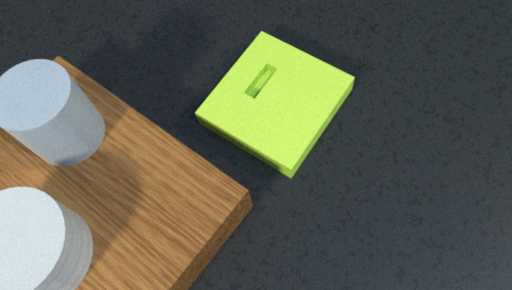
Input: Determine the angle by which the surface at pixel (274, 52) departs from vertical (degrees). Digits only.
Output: 90
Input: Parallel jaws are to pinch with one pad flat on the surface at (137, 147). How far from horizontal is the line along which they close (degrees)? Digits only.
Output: 90
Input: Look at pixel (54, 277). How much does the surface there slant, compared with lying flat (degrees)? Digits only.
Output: 90
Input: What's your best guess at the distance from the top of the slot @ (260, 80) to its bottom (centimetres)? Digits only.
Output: 0.7
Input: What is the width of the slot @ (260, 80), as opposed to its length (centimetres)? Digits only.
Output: 0.8
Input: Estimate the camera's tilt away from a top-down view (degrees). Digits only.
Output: 25
